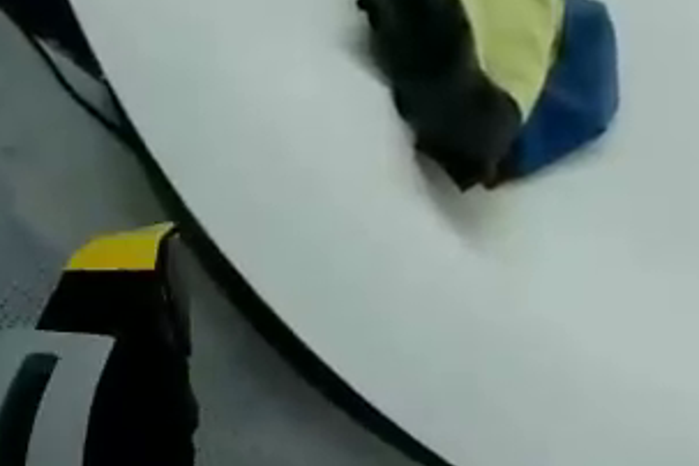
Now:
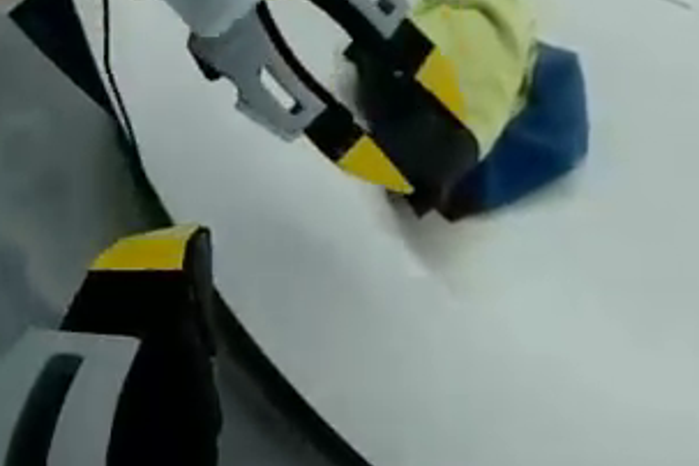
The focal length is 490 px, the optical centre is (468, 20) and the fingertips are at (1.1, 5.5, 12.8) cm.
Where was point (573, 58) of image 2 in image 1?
[601, 10]
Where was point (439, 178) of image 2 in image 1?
[479, 147]
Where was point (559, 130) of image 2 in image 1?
[591, 89]
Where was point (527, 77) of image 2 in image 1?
[558, 31]
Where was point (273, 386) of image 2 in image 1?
[303, 362]
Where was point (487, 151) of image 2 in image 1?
[527, 116]
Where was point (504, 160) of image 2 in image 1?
[540, 123]
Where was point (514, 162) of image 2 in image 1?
[547, 123]
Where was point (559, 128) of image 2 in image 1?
[591, 87]
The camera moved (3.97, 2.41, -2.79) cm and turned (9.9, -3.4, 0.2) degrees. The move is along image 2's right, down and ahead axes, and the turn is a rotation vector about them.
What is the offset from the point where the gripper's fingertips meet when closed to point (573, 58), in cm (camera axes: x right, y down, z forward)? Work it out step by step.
Same point in image 1: (601, 10)
Lens distortion: small
With the camera's turn undone = (601, 10) rotated by (-9.9, 3.4, -0.2) degrees = (635, 95)
Parallax in x = 635 − 573 = 62 px
Pixels from centre = 635 − 468 = 167 px
Depth = (focal length × move right − pixels from centre × move ahead) ÷ parallax = (490 × 3.97 − 167 × (-2.79)) ÷ 62 = (1945.3 − (-465.93)) ÷ 62 = 2411.23 ÷ 62 = 38.9 cm
Right of the camera ≈ 8.5 cm
Down from the camera ≈ 3.1 cm
From the fingertips = (right, down, depth) − fingertips = (8.5, 3.1, 38.9) − (1.1, 5.5, 12.8) = (7.4, -2.4, 26.1) cm
Is that point where the fingertips would close? no
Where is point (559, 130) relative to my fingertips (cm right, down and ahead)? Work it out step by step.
Same point in image 1: (591, 89)
Lens distortion: small
With the camera's turn undone = (591, 89) rotated by (-9.9, 3.4, -0.2) degrees = (629, 180)
Parallax in x = 629 − 559 = 70 px
Pixels from centre = 629 − 468 = 161 px
Depth = (focal length × move right − pixels from centre × move ahead) ÷ parallax = (490 × 3.97 − 161 × (-2.79)) ÷ 70 = (1945.3 − (-449.19)) ÷ 70 = 2394.49 ÷ 70 = 34.2 cm
Right of the camera ≈ 6.5 cm
Down from the camera ≈ 7.9 cm
From the fingertips = (right, down, depth) − fingertips = (6.5, 7.9, 34.2) − (1.1, 5.5, 12.8) = (5.4, 2.4, 21.4) cm
Is that point where the fingertips would close? no
